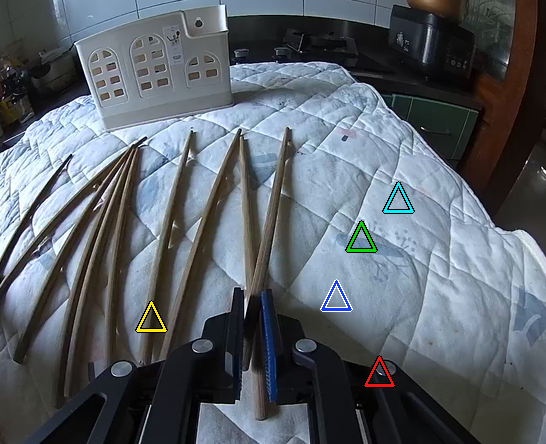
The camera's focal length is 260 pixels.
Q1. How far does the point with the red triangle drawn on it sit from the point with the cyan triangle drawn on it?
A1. 17.6 cm

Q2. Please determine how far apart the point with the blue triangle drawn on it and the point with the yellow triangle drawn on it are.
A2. 11.0 cm

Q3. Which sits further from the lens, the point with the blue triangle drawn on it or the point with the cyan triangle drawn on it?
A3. The point with the cyan triangle drawn on it

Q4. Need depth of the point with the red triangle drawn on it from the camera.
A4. 6.3 cm

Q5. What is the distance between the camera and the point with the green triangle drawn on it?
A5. 17.8 cm

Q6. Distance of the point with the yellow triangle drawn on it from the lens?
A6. 13.1 cm

